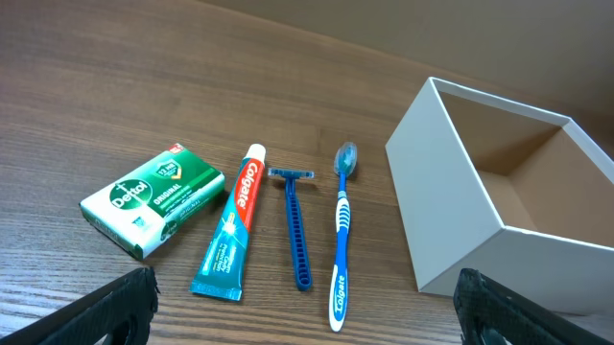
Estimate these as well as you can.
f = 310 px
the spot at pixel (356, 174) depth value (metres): 0.343
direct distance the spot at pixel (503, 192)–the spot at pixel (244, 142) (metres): 0.331
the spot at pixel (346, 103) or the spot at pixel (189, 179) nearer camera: spot at pixel (189, 179)
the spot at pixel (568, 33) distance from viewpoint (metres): 0.583
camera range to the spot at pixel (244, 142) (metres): 0.328
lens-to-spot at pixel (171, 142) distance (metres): 0.301
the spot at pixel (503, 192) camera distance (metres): 0.398
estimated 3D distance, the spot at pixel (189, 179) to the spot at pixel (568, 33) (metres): 0.730
